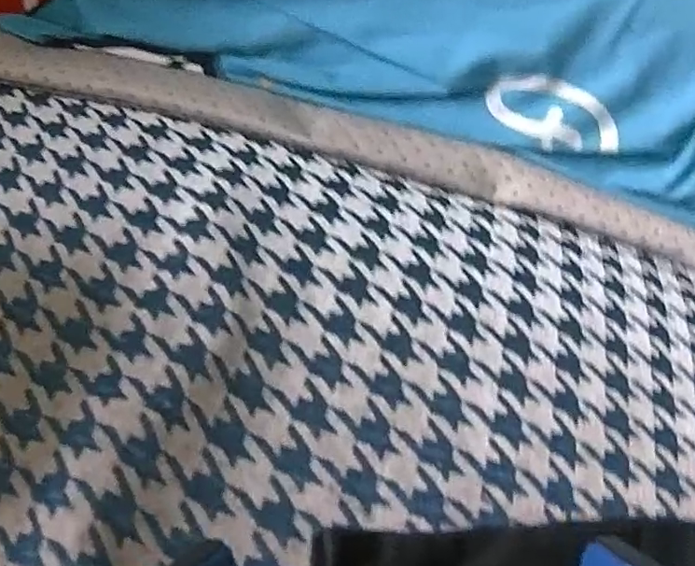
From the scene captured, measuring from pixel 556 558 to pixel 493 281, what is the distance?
0.139 meters

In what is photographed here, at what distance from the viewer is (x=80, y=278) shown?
0.265m

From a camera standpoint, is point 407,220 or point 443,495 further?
point 407,220

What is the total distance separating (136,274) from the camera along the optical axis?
0.893 ft

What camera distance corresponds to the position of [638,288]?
0.340 m

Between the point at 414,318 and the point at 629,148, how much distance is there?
174 millimetres

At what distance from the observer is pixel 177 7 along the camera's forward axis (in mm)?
365

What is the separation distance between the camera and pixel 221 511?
21.2 cm

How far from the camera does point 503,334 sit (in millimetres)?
290

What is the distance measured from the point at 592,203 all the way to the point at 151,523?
0.281m

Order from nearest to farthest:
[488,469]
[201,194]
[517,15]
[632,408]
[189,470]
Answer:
[189,470], [488,469], [632,408], [201,194], [517,15]

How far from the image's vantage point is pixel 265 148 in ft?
1.151

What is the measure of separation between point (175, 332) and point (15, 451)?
0.238 ft

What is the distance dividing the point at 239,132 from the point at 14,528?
0.761 ft

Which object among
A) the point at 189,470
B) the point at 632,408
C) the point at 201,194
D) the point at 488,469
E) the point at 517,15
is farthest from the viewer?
the point at 517,15

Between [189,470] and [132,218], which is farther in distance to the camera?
[132,218]

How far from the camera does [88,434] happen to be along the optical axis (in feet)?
0.692

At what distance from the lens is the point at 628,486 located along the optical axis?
0.813 ft

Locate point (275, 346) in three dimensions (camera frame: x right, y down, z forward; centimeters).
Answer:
(-2.7, 2.4, 26.2)

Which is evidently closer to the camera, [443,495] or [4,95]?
[443,495]

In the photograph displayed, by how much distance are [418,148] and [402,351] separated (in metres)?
0.136

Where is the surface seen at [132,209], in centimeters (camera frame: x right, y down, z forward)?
(-9.4, -3.4, 29.6)

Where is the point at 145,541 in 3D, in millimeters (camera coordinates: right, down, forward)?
(-63, 76, 194)
